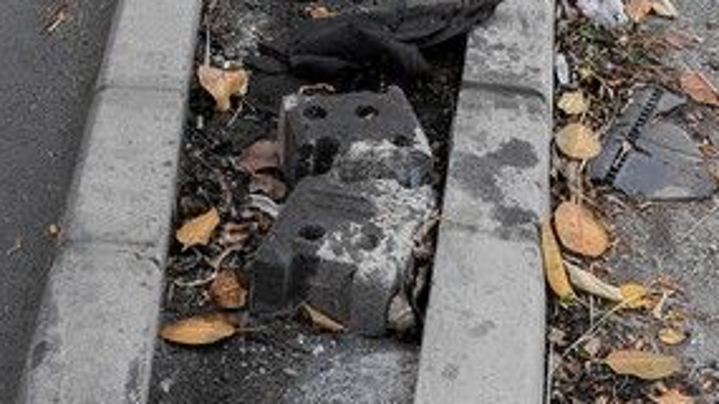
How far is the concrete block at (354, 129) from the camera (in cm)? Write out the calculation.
Endpoints: (278, 141), (429, 142)
Real span ~ 36.4 cm
Span in pixels = sqrt((429 - 278)**2 + (142 - 141)**2) = 151 px
Focal length ~ 1670 px
Depth = focal length * real span / span in pixels = 1670 * 36.4 / 151 = 402.6 cm
